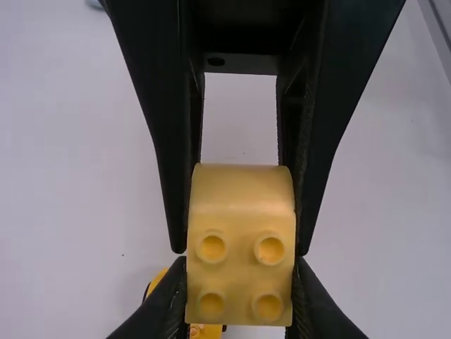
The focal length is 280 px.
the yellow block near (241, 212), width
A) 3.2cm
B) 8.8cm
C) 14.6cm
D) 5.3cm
A
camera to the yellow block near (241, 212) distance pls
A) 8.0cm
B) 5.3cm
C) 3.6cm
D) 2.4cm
A
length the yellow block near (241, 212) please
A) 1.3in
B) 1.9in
B
